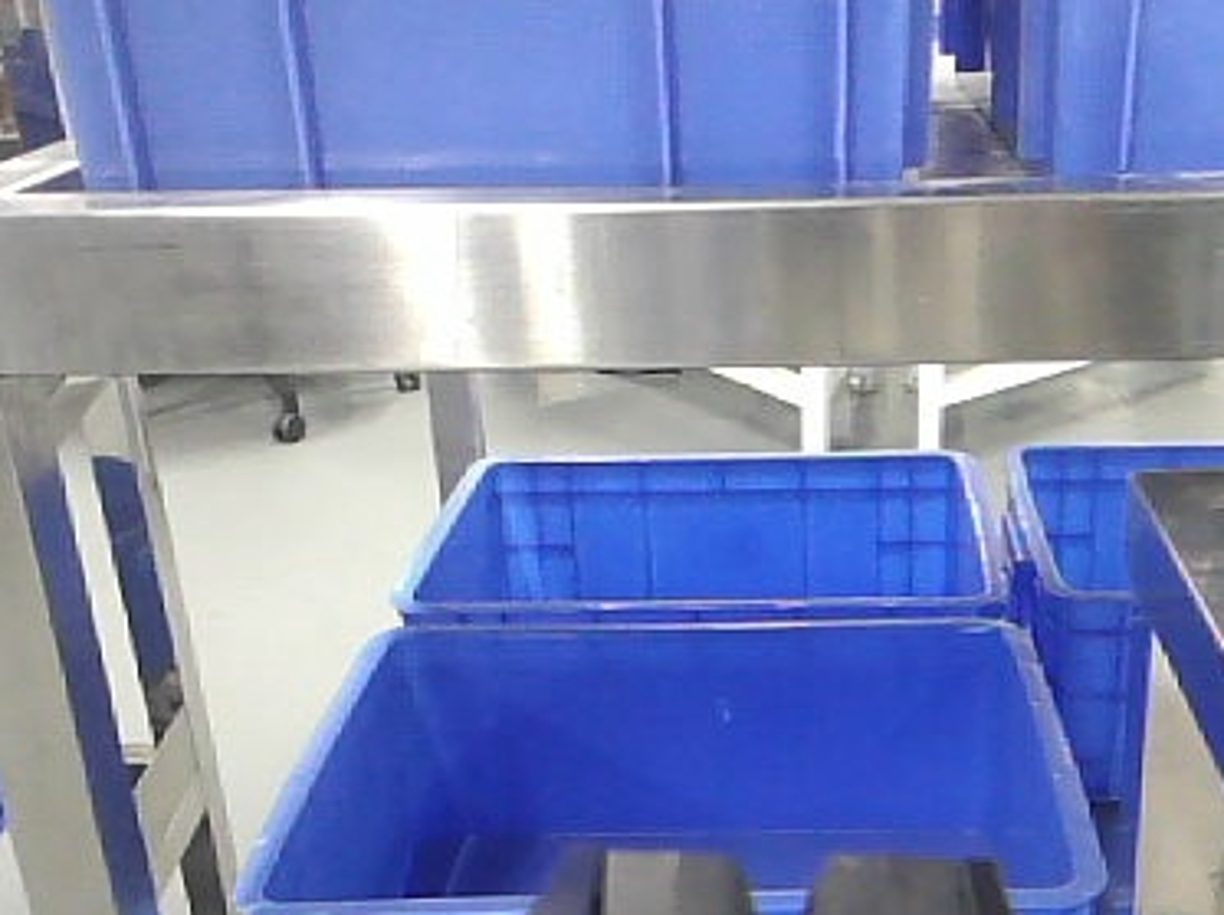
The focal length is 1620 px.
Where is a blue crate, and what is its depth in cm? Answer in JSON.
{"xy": [779, 746], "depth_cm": 106.6}
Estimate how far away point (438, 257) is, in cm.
56.4
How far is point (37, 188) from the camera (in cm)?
60.4
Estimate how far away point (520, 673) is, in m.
1.049
